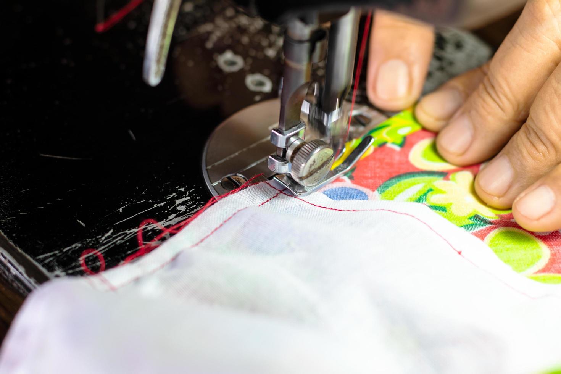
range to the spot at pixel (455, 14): 151 mm
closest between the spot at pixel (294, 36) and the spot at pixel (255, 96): The spot at pixel (294, 36)
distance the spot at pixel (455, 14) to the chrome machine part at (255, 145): 74 mm
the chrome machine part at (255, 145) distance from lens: 208 mm
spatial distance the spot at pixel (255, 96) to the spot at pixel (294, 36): 61 mm
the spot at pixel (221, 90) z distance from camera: 231 mm
